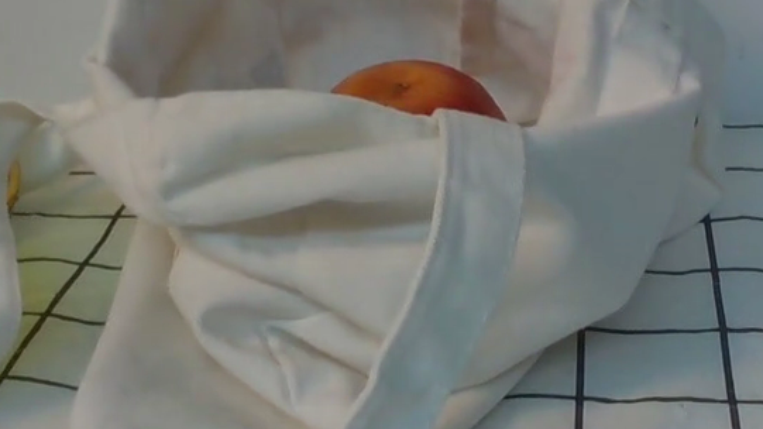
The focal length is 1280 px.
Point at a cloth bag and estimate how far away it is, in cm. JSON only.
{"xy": [342, 281], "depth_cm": 37.4}
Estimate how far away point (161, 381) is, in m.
0.404
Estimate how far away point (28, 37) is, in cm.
59.3
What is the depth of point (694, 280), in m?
0.487
